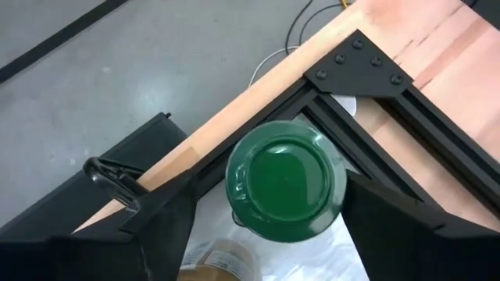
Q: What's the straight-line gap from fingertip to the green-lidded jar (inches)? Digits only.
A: 0.5
